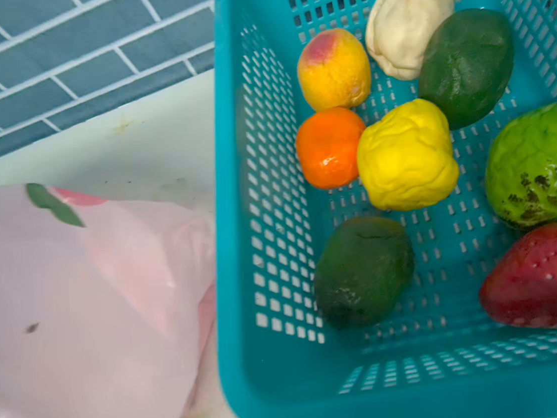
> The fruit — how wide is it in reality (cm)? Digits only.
6.1
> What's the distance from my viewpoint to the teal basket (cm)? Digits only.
12.2
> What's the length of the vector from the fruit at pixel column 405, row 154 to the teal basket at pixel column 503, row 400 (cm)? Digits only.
14.4
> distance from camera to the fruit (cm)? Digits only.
21.5
